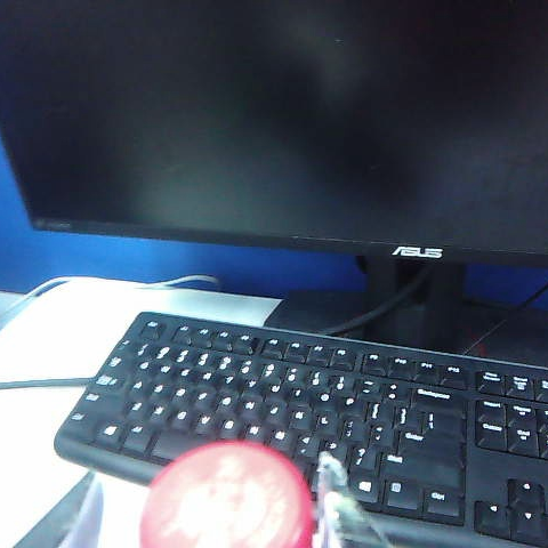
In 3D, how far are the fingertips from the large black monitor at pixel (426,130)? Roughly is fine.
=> I'd put it at 0.26 metres.
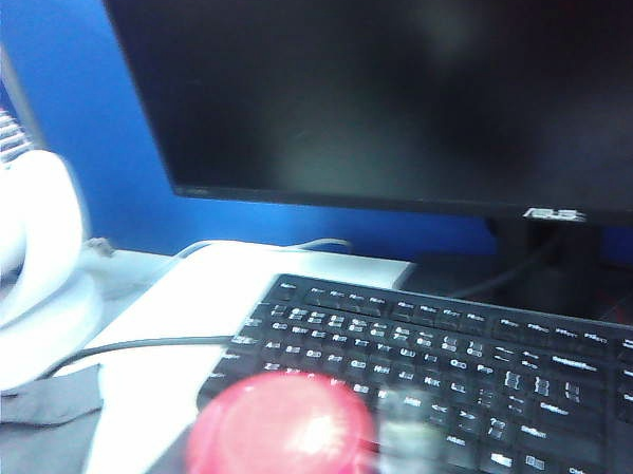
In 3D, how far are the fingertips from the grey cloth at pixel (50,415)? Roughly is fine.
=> I'd put it at 0.38 metres.
